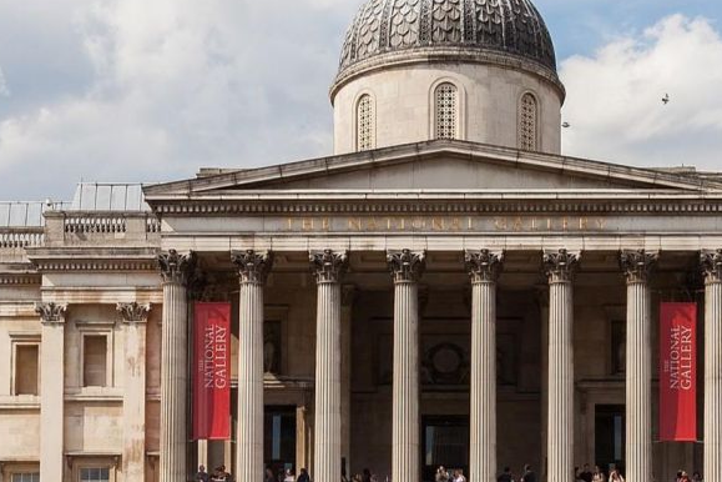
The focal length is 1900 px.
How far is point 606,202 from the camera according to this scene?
5004cm

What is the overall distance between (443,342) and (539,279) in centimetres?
405

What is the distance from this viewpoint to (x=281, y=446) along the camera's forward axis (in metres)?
55.6

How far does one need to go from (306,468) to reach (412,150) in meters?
10.0

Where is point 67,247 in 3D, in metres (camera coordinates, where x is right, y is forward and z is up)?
(-8.79, 57.44, -0.21)

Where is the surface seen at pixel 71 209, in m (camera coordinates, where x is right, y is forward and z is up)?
(-9.38, 62.10, 1.03)

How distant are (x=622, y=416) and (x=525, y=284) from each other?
4861 mm

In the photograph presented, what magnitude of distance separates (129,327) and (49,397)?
3140 mm

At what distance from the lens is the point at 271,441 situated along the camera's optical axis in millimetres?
55624

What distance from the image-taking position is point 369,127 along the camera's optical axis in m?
57.9

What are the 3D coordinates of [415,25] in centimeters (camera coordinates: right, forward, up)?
(166, 5753, 650)

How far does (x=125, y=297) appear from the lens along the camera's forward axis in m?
57.4

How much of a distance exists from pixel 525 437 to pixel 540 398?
1.28 meters

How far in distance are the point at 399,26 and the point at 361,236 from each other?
971 centimetres

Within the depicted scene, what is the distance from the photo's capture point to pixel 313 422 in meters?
54.8

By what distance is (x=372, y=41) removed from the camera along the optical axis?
58381 millimetres

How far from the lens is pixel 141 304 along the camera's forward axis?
188ft

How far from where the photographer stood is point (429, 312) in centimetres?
5638
